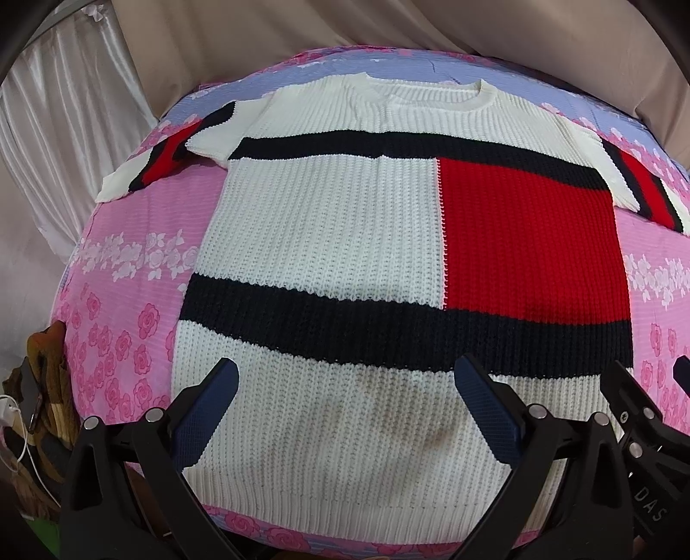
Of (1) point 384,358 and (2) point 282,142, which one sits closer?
(1) point 384,358

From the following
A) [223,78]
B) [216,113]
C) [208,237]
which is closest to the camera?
[208,237]

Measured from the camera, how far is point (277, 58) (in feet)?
1.540

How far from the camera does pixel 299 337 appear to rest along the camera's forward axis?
0.607 feet

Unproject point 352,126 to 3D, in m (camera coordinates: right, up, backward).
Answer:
(0.010, 0.180, -0.274)

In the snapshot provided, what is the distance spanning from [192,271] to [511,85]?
58.7 cm

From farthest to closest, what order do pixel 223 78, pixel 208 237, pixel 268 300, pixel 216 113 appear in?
pixel 223 78 > pixel 216 113 > pixel 208 237 > pixel 268 300

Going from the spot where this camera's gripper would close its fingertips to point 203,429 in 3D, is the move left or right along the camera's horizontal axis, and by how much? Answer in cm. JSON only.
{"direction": "left", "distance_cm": 5.0}

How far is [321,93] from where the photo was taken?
0.320m

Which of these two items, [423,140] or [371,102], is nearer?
[423,140]

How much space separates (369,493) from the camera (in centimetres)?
13.9

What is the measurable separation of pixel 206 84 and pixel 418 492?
87.5 cm

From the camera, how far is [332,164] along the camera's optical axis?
24.7 cm

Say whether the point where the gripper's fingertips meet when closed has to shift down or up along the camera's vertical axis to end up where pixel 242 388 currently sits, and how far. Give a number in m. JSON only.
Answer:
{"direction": "down", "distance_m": 0.046}

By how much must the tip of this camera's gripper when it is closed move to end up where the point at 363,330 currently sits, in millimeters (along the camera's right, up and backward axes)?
(14, 0, -51)

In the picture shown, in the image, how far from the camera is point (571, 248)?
0.180 metres

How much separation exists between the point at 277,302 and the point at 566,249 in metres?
0.261

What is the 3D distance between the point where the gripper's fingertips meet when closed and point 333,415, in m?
0.065

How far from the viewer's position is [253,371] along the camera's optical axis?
0.179 metres

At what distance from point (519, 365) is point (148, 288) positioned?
14.11 inches

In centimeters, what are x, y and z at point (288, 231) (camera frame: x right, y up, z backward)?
(-4.7, 4.2, -22.0)

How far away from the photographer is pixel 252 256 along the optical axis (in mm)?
216

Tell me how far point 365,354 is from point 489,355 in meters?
0.089

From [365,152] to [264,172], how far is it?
10.9 centimetres

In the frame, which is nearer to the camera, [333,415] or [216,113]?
[333,415]

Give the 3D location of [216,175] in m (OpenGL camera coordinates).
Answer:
(-0.160, 0.132, -0.288)

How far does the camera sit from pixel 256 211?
0.234 metres
